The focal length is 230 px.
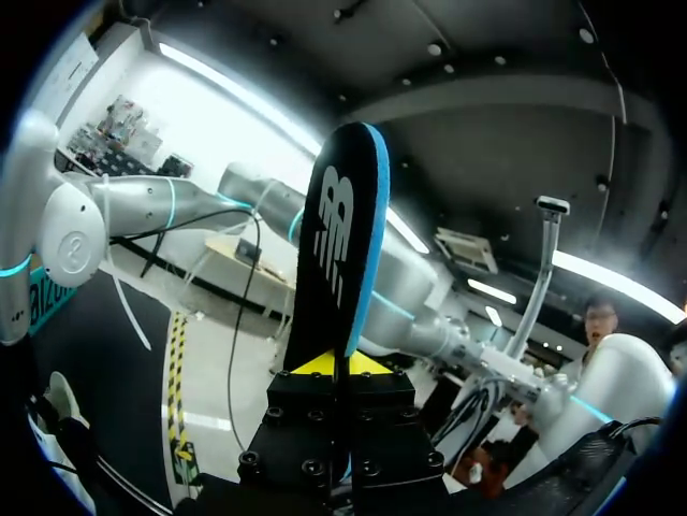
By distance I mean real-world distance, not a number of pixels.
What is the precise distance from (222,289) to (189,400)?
6.756 ft

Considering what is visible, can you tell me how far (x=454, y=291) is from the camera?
550.9cm

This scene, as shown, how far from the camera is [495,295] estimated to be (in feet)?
13.378

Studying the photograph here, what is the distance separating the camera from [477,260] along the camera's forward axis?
3398mm

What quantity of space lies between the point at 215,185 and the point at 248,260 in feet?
3.547

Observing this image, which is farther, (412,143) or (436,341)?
(412,143)

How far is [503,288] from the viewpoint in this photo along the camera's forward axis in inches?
159.78

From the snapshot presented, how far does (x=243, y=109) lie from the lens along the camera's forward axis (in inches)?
91.00

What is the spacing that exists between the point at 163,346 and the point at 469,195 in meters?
3.668

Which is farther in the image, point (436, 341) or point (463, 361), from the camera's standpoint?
point (463, 361)

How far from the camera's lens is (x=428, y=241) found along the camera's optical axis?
4017 mm

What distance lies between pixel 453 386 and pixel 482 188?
2794mm

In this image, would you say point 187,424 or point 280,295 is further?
point 280,295

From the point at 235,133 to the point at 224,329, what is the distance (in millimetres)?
2455

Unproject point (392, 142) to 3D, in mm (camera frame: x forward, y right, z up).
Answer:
(2931, 695, 1788)

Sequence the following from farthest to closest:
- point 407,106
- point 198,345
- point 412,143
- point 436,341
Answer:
point 412,143, point 407,106, point 198,345, point 436,341

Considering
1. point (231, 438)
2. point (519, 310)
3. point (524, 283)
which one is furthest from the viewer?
point (519, 310)

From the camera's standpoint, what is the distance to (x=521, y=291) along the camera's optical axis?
3691mm

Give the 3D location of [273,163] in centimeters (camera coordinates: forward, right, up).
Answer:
(279.1, -98.6, 138.2)

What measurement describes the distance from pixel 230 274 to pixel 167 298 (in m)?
1.047

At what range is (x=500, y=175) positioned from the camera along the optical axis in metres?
2.196

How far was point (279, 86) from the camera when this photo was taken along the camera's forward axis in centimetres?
220.7

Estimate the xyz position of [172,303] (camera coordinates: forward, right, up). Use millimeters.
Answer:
(1907, -1867, -424)
